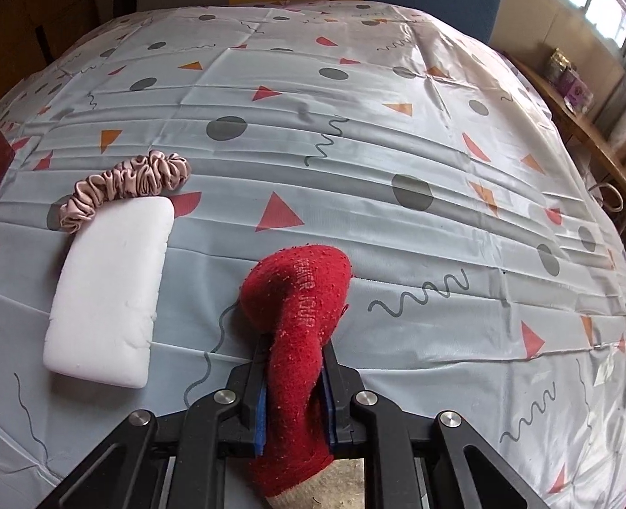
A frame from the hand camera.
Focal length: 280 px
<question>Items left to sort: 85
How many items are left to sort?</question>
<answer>There are 85 items left to sort.</answer>
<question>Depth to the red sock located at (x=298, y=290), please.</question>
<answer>Around 10.2 centimeters.</answer>
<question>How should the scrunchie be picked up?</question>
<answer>Pinch its gathered fabric gently.</answer>
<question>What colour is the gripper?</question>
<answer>The gripper is mostly black.</answer>
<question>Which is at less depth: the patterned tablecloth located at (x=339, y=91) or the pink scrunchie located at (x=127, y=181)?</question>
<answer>I'd say the pink scrunchie.</answer>
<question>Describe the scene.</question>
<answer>A black gripper is over a wrinkled, patterned cloth, with a sock-like fabric item between its jaws. To the left lie a smooth rectangular block and a satiny scrunchie. In the background there is a wooden ledge with some small items near a window.</answer>
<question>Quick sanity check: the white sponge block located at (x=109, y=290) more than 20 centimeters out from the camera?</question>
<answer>No</answer>
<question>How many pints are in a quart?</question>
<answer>Two pints.</answer>
